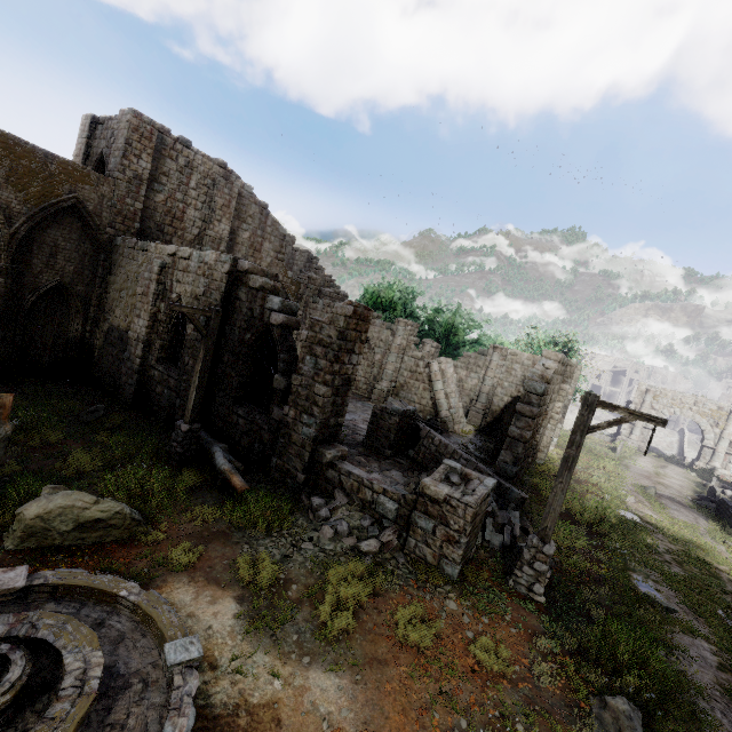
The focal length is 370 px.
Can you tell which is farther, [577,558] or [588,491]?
[588,491]

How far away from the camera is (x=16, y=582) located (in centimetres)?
502

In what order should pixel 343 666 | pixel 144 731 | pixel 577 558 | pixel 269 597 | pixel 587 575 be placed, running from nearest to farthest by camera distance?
pixel 144 731 → pixel 343 666 → pixel 269 597 → pixel 587 575 → pixel 577 558

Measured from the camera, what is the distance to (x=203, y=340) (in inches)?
424

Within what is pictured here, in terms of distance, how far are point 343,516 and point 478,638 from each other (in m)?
3.82

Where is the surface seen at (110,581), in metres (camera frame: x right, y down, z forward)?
(-3.83, 3.23, 5.48)

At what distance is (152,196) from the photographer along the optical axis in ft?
63.4

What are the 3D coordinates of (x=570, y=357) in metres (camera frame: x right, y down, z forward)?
(16.24, -0.68, 29.11)

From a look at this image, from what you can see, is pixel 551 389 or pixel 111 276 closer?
pixel 551 389

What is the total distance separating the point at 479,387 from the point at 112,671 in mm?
25472

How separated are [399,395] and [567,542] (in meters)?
15.1

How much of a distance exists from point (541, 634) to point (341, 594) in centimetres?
414

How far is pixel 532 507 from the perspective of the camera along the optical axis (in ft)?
44.1

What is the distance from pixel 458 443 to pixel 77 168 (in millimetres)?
22454

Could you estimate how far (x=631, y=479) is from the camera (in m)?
21.4

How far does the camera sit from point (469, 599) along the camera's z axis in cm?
770

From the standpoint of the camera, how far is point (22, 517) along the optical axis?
648 centimetres

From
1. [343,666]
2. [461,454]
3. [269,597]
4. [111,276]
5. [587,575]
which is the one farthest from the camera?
[111,276]

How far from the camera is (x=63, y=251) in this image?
55.3ft

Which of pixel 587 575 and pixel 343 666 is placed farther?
pixel 587 575

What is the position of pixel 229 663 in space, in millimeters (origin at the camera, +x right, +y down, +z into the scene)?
(-1923, 4191, 5148)

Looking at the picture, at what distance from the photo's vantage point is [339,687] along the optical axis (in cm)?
515

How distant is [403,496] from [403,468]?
507 centimetres
